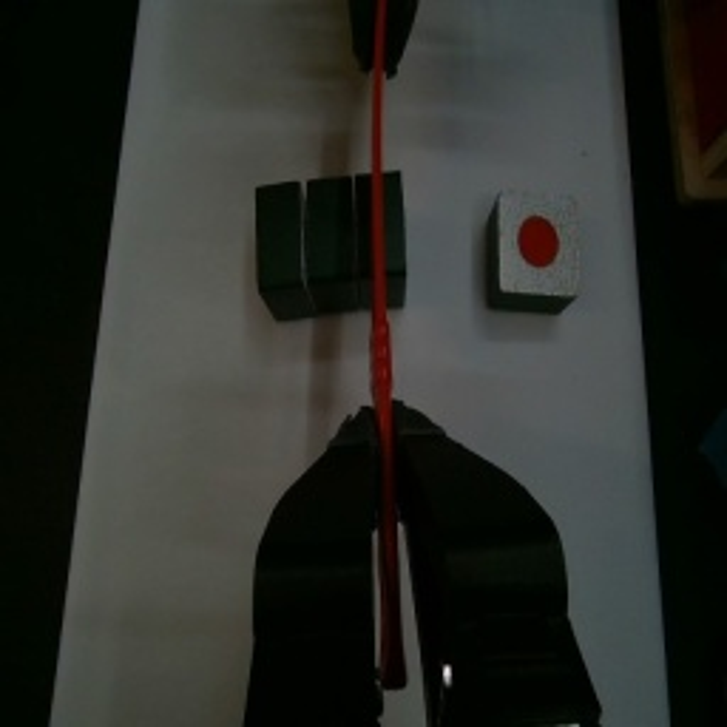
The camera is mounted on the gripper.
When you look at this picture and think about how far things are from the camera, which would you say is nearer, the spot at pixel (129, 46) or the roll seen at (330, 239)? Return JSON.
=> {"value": "roll seen at (330, 239)"}
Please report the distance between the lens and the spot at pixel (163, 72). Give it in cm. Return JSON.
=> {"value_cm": 25.5}
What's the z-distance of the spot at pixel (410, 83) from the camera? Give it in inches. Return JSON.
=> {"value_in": 9.7}
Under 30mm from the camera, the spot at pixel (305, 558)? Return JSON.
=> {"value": false}
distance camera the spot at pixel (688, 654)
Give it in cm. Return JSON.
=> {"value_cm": 19.3}
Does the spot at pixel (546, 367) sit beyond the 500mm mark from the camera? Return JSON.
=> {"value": false}
